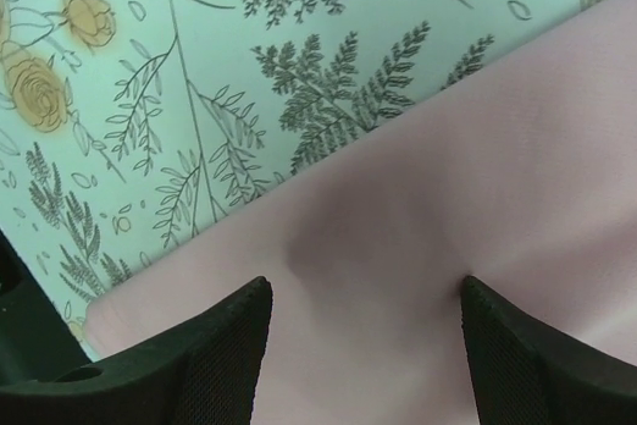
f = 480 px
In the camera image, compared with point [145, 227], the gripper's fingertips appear lower.
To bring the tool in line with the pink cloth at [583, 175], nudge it right.
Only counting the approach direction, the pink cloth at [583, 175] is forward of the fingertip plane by 0.015 m.
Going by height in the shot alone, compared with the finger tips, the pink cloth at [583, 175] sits higher.
